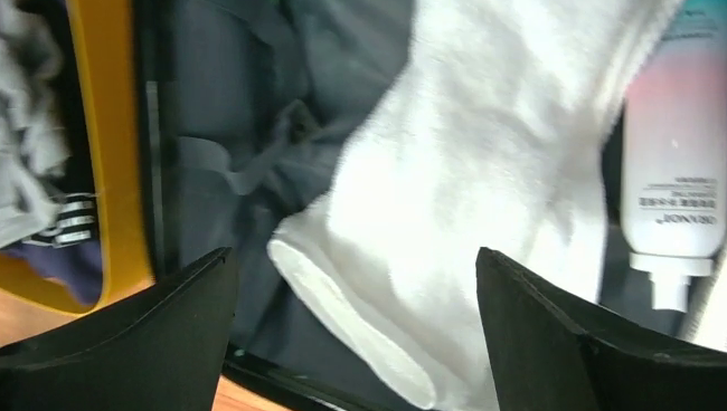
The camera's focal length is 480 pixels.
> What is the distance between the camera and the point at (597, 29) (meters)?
0.23 meters
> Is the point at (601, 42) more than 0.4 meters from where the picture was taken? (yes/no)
no
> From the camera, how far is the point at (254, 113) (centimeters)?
35 centimeters
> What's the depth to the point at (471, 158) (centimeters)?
26 centimeters
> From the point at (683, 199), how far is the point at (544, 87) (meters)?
0.08 meters
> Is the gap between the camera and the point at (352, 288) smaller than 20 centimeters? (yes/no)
no
